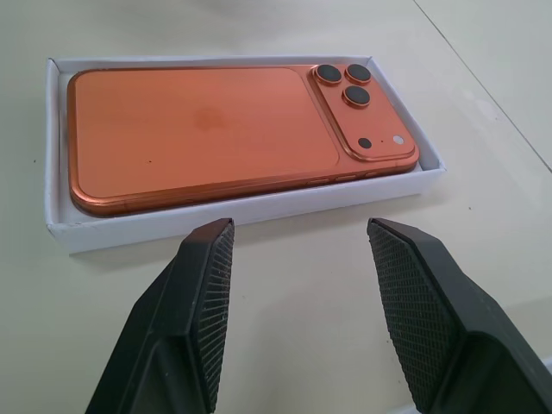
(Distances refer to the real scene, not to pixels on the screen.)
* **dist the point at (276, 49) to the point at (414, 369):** 22 cm
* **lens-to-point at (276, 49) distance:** 23 cm
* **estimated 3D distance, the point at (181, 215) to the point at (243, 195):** 3 cm
